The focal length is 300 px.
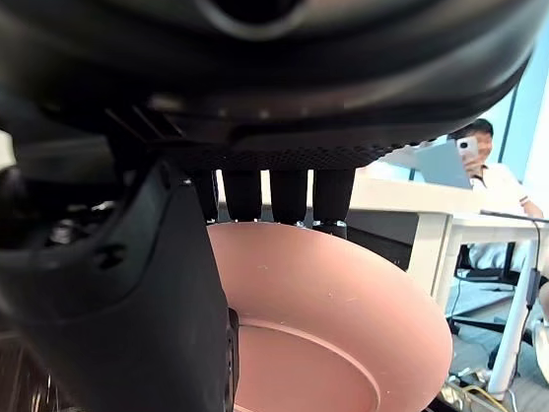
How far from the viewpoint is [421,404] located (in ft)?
0.369

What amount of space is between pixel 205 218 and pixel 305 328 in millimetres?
56

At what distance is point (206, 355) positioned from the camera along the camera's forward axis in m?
0.069

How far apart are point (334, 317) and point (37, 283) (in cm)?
8.1

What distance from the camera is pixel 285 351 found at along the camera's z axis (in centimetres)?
13.1

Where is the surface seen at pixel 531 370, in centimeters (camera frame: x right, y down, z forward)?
(111.6, 71.2, 124.3)

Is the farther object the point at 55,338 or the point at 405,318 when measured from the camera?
the point at 405,318

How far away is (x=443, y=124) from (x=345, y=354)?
0.081 m

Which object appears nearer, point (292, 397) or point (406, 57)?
point (406, 57)

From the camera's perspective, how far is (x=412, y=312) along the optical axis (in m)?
0.101

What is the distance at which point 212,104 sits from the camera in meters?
0.053

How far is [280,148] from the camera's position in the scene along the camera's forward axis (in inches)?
2.67

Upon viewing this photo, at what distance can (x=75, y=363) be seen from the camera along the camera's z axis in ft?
0.173

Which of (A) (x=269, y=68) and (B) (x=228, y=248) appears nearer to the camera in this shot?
(A) (x=269, y=68)

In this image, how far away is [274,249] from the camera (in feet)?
0.331

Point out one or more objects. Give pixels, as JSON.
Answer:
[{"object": "pink plate", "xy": [330, 331]}]

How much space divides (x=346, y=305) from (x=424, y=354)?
3.7 cm

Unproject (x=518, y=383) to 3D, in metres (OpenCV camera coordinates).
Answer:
(0.986, 0.718, 1.156)
